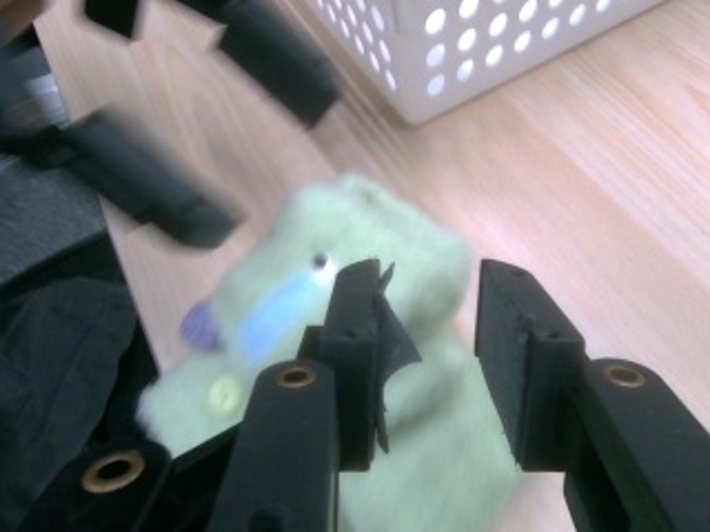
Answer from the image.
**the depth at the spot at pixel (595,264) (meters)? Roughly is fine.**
From the viewpoint of this photo, the spot at pixel (595,264) is 0.18 m away.

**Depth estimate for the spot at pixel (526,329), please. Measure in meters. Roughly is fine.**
From where the picture was taken, the spot at pixel (526,329) is about 0.07 m away.

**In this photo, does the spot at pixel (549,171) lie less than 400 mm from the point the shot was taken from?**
yes

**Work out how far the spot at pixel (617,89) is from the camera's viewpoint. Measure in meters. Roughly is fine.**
The spot at pixel (617,89) is at a depth of 0.22 m.

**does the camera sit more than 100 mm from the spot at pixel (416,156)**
yes

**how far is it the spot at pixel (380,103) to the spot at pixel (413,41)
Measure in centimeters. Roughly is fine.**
The spot at pixel (380,103) and the spot at pixel (413,41) sit about 6 cm from each other.

